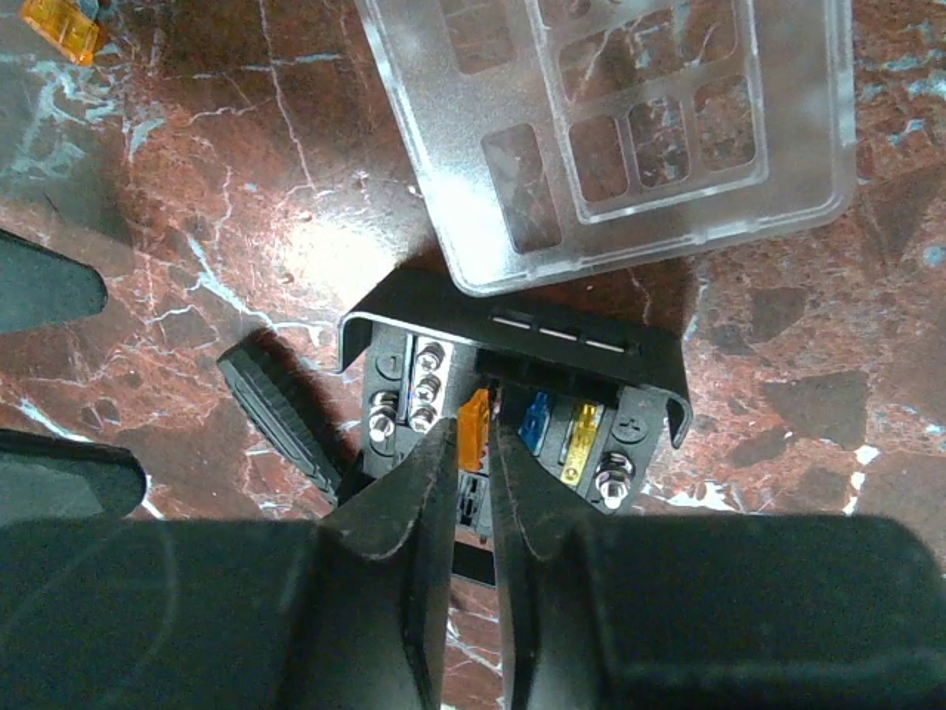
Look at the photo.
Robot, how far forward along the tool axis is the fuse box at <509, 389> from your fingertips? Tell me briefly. 0.3 inches from the fingertips.
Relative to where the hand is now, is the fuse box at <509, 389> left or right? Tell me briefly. Right, judging by the image.
